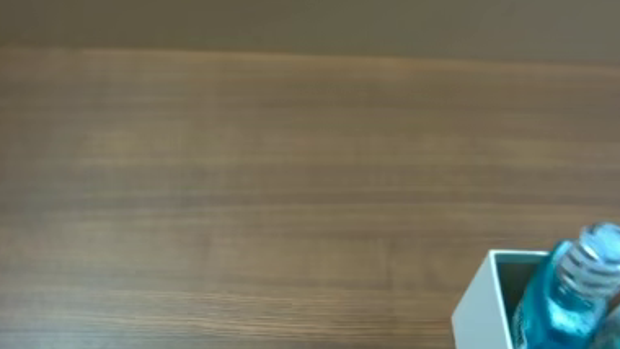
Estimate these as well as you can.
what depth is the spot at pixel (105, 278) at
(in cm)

44.7 cm

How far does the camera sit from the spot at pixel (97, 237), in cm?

47.5 cm

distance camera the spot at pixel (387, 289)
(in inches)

17.7 in

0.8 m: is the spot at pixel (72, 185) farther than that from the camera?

nope

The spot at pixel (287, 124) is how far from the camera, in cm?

58.4 cm

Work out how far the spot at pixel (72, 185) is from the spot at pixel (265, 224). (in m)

0.197 m

